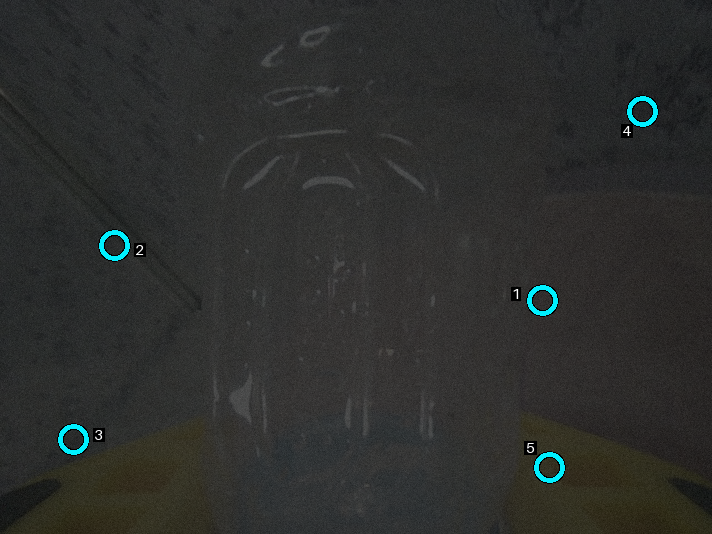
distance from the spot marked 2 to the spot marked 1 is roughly 24.7 in
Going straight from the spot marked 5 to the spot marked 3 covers 29.6 in.
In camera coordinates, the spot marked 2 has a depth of 25.7 in.
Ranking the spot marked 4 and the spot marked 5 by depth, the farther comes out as the spot marked 4.
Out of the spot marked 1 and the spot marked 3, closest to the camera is the spot marked 1.
